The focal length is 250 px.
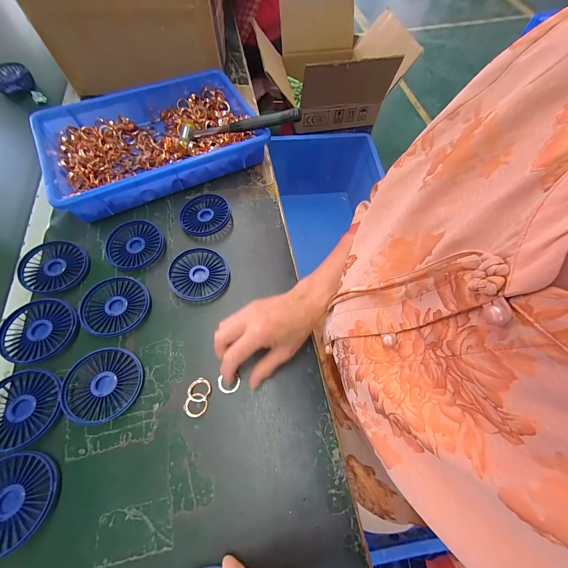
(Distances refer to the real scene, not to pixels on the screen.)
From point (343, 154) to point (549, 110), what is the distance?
0.740 meters

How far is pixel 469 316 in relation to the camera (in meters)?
0.157

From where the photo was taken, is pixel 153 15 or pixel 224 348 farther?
pixel 153 15

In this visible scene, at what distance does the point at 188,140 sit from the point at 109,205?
0.619ft

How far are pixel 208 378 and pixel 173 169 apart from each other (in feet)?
1.086

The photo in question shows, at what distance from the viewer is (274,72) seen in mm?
903

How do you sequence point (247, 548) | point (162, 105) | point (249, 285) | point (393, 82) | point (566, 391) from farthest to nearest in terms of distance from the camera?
point (393, 82) → point (162, 105) → point (249, 285) → point (247, 548) → point (566, 391)

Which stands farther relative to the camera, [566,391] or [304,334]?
[304,334]

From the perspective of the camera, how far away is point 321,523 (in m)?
0.271

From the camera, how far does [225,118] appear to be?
50.1 centimetres

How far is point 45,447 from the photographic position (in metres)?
0.291

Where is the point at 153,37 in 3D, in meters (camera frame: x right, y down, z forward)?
(-0.267, -0.505, 0.503)

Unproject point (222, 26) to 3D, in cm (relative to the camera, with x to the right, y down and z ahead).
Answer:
(-14.3, -59.4, 56.8)

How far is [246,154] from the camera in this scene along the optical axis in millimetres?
451

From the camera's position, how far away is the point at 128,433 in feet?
0.977

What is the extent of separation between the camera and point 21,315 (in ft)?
1.117

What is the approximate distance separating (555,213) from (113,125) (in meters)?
0.660

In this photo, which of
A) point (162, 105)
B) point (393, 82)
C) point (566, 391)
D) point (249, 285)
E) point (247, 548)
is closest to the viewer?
point (566, 391)

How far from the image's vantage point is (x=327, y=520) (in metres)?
0.271

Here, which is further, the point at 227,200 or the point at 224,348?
the point at 227,200

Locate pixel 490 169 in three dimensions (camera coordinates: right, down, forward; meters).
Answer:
(0.143, -0.079, 0.170)

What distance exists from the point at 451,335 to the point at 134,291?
392mm

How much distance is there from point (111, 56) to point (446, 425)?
825 millimetres
